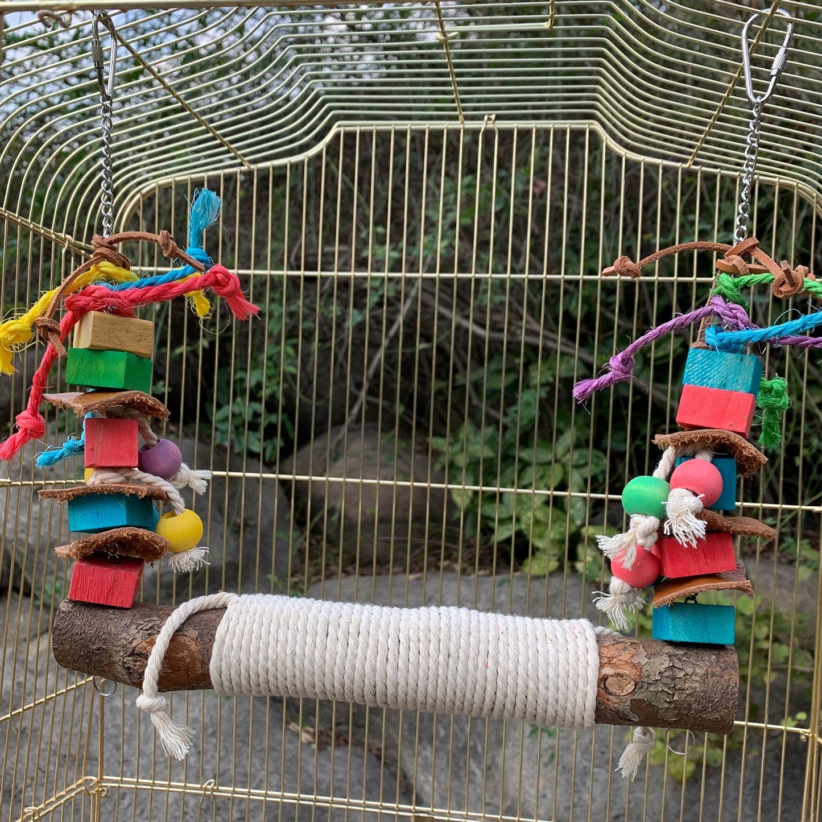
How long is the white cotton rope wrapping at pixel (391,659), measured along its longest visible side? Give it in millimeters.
157 mm
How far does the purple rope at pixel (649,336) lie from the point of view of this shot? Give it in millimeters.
428 mm
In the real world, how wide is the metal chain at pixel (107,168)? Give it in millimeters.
5 mm
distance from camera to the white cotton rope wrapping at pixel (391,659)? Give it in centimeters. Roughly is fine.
43 cm
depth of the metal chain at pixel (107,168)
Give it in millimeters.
443 mm
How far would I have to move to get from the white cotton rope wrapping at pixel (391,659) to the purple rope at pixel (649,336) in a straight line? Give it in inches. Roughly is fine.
6 in
